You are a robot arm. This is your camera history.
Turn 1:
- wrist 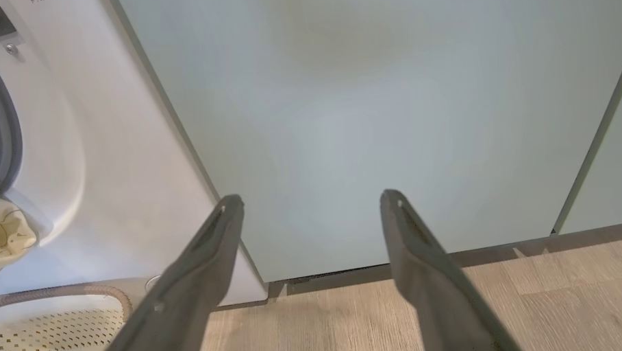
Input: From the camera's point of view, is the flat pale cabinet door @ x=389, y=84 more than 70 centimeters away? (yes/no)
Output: No
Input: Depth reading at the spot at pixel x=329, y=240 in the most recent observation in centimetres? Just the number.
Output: 43.6
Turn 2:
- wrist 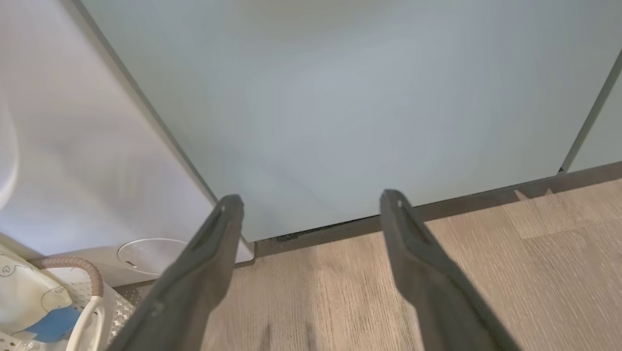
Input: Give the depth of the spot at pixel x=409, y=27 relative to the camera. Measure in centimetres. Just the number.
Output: 24.3
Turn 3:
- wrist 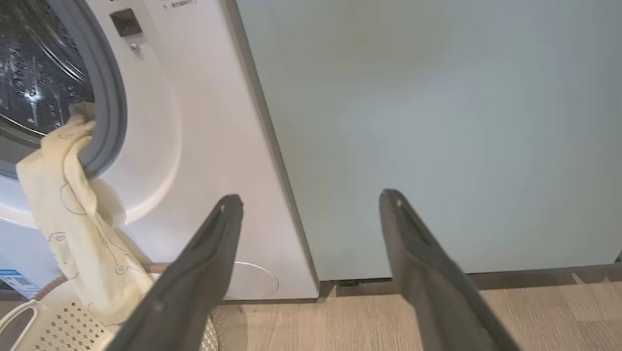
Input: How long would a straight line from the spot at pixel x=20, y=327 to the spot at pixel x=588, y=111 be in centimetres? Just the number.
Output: 79.8
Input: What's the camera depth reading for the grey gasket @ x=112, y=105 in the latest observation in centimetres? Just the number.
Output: 35.3
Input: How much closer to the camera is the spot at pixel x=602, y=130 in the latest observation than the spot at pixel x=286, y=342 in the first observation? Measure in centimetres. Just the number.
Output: 19.7
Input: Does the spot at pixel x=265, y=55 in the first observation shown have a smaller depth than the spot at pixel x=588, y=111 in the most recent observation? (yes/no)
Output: Yes
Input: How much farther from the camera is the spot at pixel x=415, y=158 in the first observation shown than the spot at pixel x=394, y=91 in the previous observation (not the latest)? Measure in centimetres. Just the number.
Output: 6.1
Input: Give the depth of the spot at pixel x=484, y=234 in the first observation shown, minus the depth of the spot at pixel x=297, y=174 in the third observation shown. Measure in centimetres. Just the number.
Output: 7.7
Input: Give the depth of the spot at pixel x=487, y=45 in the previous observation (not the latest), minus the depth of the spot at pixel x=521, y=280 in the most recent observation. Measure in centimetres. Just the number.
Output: -28.6
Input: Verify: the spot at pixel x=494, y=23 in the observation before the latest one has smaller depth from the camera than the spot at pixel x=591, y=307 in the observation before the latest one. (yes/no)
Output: Yes
